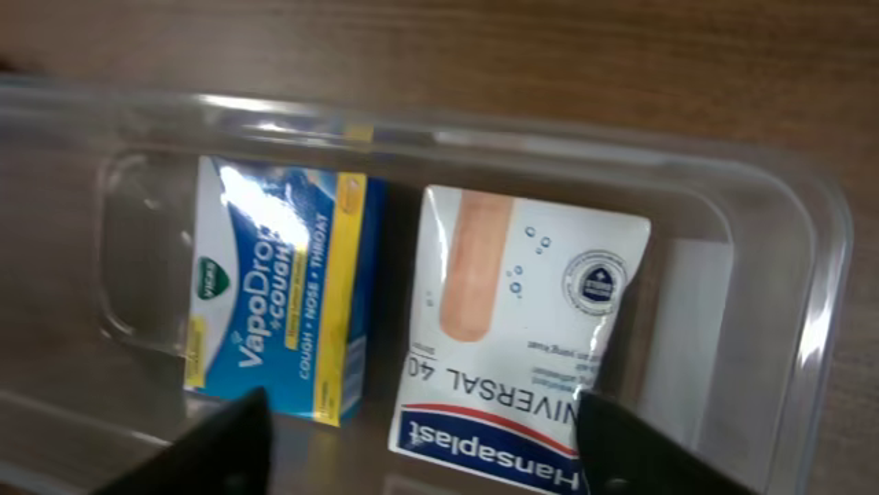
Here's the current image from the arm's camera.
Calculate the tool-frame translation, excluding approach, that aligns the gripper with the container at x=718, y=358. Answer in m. right by 0.121 meters, then down by 0.051 meters
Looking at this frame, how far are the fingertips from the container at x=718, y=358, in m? 0.155 meters
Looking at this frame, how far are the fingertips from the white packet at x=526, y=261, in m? 0.079 meters
